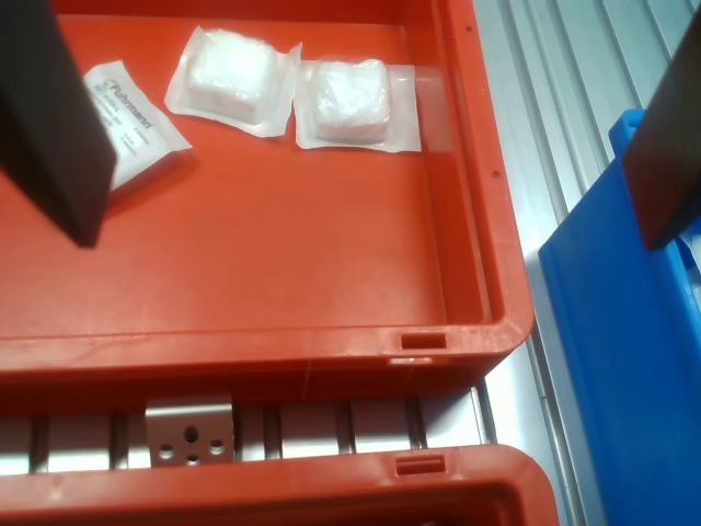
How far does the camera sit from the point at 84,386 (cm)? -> 31.4
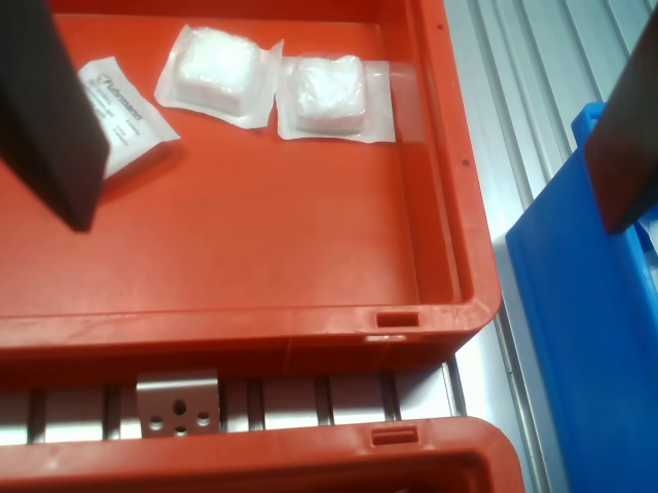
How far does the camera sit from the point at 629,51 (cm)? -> 52.4
